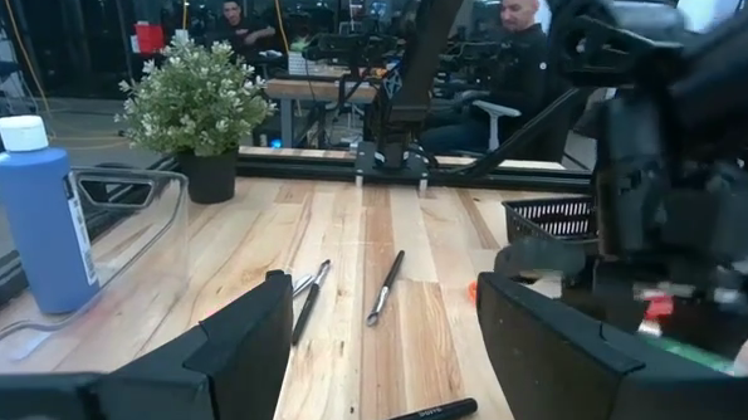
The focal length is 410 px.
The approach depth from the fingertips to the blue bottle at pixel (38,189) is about 0.200m.
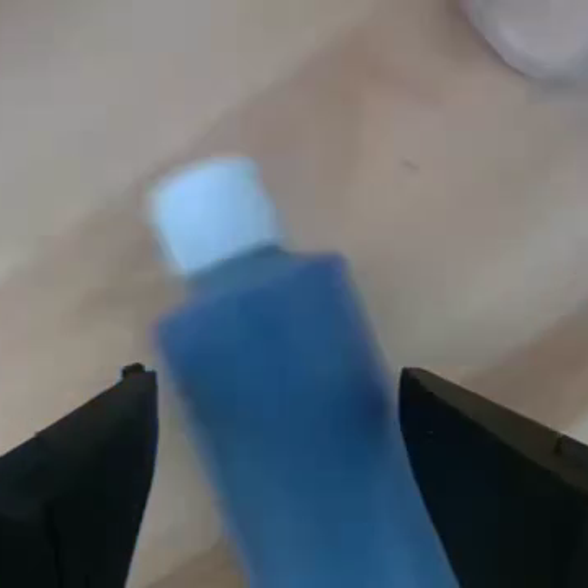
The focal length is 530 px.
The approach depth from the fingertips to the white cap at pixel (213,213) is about 0.014m.
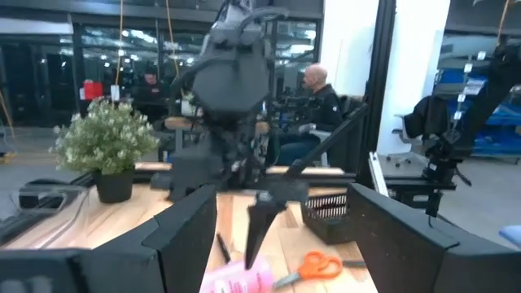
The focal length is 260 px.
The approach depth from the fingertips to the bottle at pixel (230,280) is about 0.140m.
